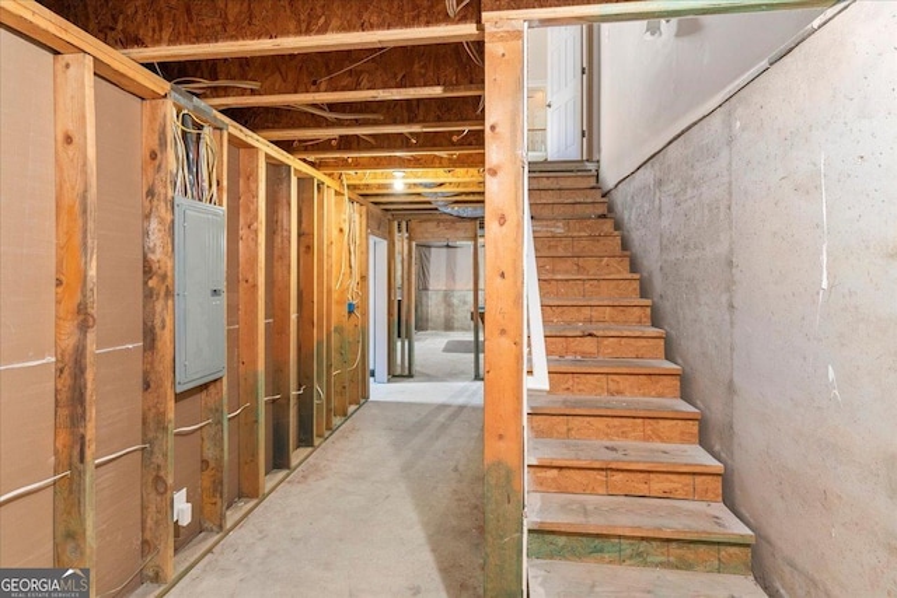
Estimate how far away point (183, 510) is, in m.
2.107
